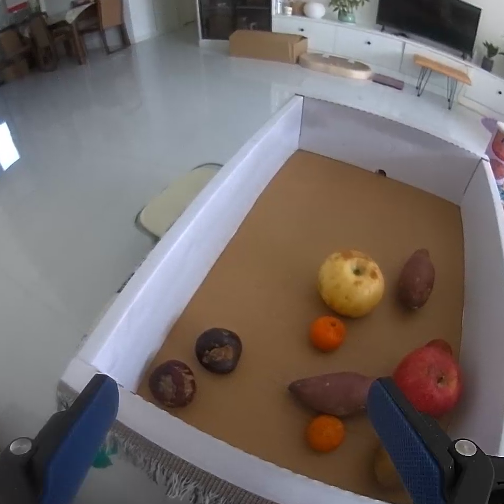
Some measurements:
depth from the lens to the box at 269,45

The depth of the box at 269,45 is 2131 mm.

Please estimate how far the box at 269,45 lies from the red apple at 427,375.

Straight-line distance, the box at 269,45 to the red apple at 427,375: 2820 mm.

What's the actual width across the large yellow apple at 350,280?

Width-wise, the large yellow apple at 350,280 comes in at 66 mm.

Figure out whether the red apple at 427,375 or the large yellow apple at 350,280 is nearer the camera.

Of the large yellow apple at 350,280 and the red apple at 427,375, the shallower in depth is the red apple.

